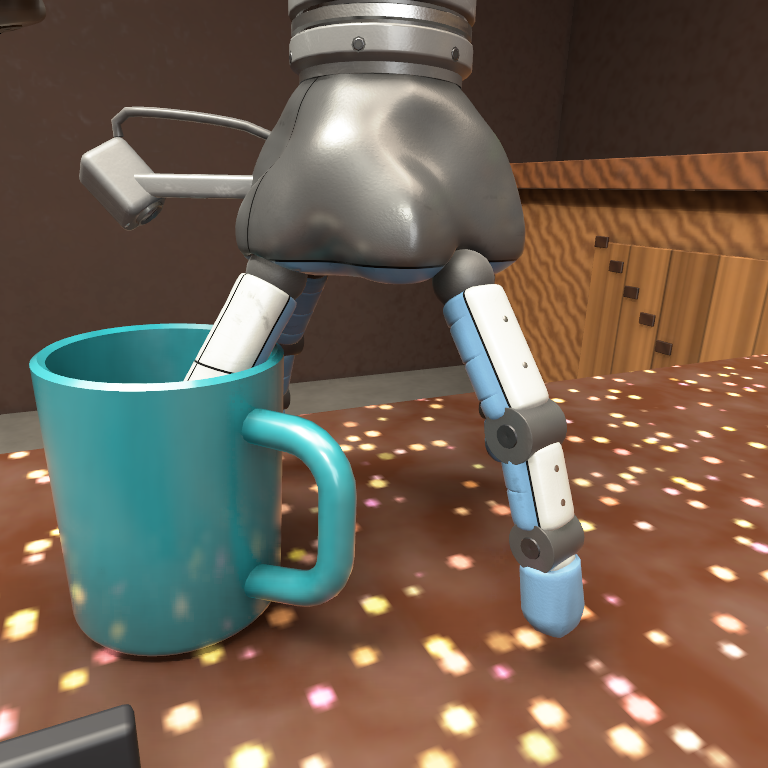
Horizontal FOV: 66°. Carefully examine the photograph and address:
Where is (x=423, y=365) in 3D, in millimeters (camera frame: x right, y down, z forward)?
(225, -105, 3366)

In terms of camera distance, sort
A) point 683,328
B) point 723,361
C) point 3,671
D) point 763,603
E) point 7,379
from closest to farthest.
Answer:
point 3,671 < point 763,603 < point 723,361 < point 683,328 < point 7,379

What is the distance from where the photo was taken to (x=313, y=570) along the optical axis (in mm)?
178

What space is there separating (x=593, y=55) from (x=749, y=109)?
97.7 cm

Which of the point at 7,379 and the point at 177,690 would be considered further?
the point at 7,379

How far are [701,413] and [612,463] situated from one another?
133 millimetres

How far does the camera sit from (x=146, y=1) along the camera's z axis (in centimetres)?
231.4

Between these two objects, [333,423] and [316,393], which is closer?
[333,423]

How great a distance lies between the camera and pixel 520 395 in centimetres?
16.9

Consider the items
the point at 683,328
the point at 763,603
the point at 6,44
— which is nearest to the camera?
the point at 763,603

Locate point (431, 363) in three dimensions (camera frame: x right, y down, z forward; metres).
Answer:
(0.272, -0.117, 3.386)

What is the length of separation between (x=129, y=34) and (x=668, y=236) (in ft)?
7.278

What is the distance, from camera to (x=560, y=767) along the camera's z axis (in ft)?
0.516

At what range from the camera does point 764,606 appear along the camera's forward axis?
223 millimetres

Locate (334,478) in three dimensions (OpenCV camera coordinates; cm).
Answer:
(-1.4, 2.6, 16.3)

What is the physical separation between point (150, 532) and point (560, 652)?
0.137 meters

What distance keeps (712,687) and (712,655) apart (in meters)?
0.016

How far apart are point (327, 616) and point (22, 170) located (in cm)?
266.8

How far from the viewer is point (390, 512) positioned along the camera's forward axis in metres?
0.280

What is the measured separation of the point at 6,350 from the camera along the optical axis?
96.54 inches

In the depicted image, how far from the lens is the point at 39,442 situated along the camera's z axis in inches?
88.74

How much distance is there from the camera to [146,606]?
179 millimetres

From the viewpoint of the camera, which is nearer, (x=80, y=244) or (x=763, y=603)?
(x=763, y=603)
